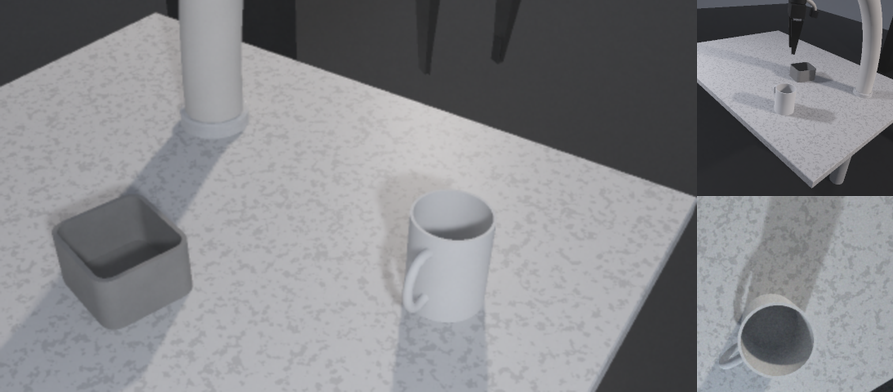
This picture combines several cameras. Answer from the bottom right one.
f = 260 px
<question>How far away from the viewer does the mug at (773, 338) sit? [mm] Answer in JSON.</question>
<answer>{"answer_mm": 367}</answer>
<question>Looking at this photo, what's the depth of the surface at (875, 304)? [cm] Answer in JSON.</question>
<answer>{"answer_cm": 38.9}</answer>
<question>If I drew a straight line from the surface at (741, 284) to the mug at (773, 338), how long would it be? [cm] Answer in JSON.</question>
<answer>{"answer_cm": 8.8}</answer>
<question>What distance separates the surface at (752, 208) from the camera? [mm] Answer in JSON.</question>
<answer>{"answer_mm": 352}</answer>
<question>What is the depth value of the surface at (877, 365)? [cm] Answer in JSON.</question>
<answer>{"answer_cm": 39.8}</answer>
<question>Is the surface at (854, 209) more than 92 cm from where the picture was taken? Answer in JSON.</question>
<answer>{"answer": false}</answer>
